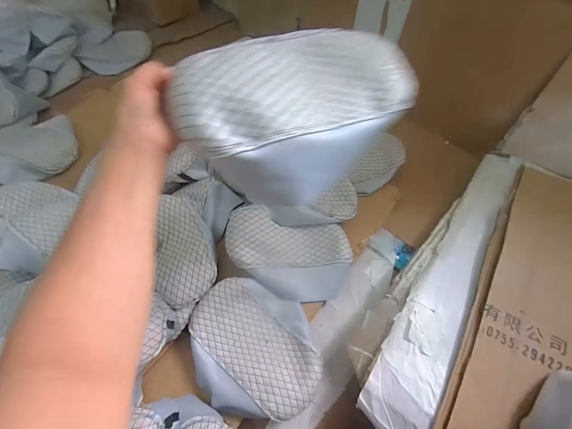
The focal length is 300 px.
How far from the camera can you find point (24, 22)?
1092 millimetres

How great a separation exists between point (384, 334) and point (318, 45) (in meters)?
0.527

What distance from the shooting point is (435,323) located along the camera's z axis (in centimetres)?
58.5

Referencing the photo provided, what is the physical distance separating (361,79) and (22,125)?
1241mm

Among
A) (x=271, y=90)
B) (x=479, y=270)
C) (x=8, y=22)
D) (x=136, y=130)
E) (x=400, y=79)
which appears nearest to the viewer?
(x=136, y=130)

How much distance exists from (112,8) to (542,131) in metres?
1.697

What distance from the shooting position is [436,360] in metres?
0.552

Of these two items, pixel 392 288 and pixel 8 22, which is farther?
pixel 8 22

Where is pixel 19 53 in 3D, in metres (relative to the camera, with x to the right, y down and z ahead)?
(-0.990, -0.597, 1.100)

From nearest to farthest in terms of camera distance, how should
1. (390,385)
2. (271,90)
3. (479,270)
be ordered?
1. (271,90)
2. (390,385)
3. (479,270)

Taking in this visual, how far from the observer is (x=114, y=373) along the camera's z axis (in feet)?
0.721

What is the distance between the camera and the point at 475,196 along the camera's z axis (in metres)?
0.740

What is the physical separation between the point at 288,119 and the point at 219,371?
50.2 centimetres

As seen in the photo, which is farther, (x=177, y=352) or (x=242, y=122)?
(x=177, y=352)

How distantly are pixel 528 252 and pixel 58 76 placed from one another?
161.9 cm

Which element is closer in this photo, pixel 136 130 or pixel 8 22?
pixel 136 130

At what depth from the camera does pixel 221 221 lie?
766mm

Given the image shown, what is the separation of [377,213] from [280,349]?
436 millimetres

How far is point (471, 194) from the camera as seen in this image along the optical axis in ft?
2.460

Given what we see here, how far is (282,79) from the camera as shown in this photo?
362 mm

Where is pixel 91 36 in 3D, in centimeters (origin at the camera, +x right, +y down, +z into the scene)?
(-78.9, -72.3, 120.4)

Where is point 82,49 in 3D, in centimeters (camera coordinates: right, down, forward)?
(-81.7, -66.0, 118.8)

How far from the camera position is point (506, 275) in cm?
59.5
